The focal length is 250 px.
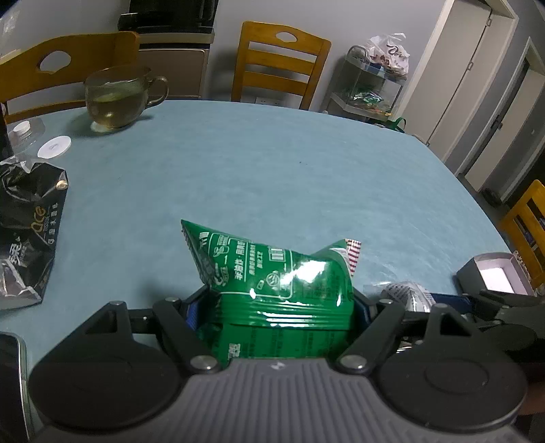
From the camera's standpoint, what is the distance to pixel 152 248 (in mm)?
211

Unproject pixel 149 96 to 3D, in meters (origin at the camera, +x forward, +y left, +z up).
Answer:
(0.316, 0.195, 0.197)

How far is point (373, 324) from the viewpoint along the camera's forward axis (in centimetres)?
7.9

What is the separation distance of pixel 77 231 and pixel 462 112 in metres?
2.73

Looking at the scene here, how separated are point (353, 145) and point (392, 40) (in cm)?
107.1

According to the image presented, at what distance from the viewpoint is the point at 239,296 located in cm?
10.1

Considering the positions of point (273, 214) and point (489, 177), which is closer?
point (273, 214)

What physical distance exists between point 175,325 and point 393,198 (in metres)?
0.37

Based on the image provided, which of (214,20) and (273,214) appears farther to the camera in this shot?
(214,20)

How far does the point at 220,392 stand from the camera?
0.155ft

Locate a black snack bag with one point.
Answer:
[31,232]

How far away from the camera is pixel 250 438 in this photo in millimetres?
35

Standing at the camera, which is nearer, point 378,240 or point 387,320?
point 387,320

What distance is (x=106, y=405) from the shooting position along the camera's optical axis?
1.37 inches

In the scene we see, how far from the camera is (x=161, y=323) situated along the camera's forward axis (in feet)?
0.25

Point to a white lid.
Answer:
[55,147]

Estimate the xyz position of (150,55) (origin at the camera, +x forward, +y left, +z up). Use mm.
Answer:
(671, 453, 608)

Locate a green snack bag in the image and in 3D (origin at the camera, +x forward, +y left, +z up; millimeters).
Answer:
(273,273), at (109, 1, -21)

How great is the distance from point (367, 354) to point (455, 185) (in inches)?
24.68

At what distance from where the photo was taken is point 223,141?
35.2cm

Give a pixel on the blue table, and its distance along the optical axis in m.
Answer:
(290, 164), 0.353 m
